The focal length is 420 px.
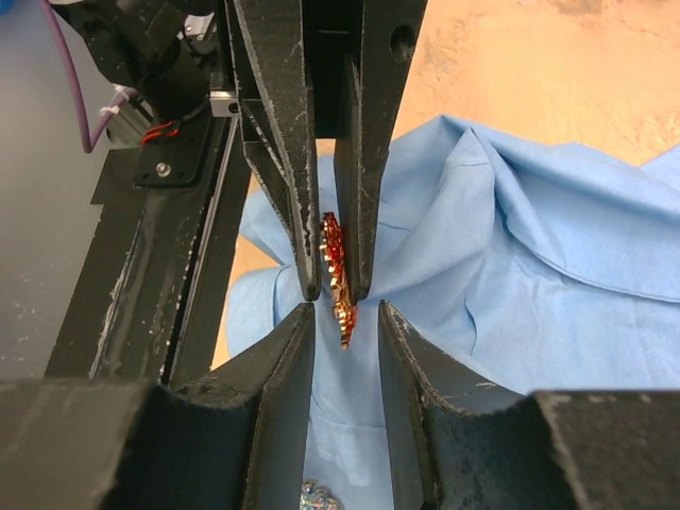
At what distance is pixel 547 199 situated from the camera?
30.7 centimetres

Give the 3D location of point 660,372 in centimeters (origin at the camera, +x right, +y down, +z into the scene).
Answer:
(19.3, 6.9, 25.5)

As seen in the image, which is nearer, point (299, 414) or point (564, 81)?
point (299, 414)

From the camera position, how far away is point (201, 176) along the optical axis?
1.316ft

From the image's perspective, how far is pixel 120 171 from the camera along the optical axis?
0.425m

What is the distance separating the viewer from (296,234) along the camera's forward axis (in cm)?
13.3

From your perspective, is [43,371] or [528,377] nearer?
[528,377]

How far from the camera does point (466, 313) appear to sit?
285mm

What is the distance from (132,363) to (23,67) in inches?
17.85

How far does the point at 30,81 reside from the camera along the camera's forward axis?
51.8 centimetres

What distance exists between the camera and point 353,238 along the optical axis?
0.446 ft

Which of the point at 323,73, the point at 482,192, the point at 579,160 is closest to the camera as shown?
the point at 323,73

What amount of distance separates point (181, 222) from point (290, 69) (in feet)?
0.987

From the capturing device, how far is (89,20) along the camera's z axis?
30.4 cm

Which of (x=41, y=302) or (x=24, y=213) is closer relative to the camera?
(x=41, y=302)

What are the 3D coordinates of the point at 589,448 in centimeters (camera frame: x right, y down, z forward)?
(1.8, 1.4, 3.1)

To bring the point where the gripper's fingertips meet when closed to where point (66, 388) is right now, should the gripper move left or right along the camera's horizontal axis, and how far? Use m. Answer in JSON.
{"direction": "left", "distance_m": 0.022}

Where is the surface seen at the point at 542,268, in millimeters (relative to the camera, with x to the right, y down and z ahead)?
(137, 5, 294)

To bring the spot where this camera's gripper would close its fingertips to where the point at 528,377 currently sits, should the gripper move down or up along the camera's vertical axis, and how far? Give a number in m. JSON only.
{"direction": "down", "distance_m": 0.057}

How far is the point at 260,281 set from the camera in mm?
209

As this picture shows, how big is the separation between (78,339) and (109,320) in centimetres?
3.3

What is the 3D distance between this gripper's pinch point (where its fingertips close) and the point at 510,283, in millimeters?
185

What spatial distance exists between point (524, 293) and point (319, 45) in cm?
21.9

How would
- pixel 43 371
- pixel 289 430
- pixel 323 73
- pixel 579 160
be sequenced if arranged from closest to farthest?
pixel 289 430, pixel 323 73, pixel 579 160, pixel 43 371

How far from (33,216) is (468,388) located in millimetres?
500

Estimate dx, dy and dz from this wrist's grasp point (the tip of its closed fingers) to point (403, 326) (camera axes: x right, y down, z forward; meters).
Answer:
(0.017, 0.000, -0.032)

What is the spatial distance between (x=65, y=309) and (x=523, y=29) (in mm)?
496
